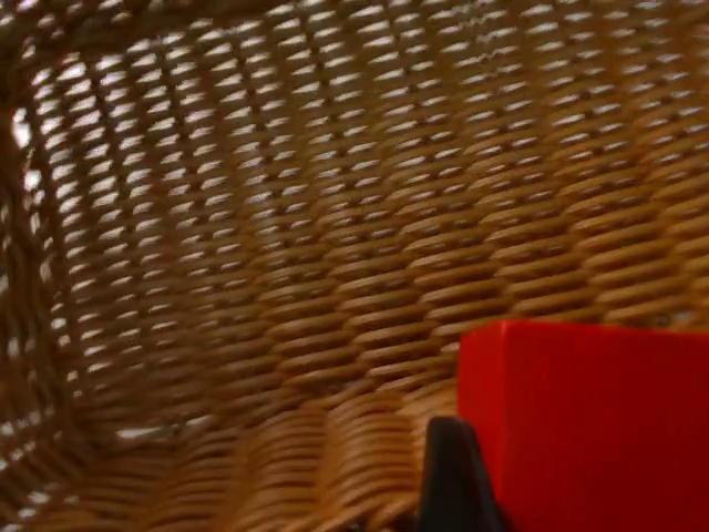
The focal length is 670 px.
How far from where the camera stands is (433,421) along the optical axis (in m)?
0.12

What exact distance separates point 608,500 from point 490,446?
17 millimetres

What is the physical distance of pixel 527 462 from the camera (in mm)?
94

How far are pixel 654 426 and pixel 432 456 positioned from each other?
32 millimetres

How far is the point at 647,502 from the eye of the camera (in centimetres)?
9.5

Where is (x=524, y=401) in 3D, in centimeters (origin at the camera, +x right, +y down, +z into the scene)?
(2.5, 1.7, 9.7)

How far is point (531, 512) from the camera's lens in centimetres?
9.2

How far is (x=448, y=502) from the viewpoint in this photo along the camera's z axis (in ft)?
0.29

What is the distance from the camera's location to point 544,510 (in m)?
0.09

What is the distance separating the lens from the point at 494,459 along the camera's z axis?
94 millimetres

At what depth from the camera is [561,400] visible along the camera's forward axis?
9.8cm

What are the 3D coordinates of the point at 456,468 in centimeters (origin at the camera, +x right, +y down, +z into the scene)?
(1.5, 2.6, 9.7)

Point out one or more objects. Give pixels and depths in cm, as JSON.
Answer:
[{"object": "red cube", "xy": [594, 428], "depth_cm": 9.6}]
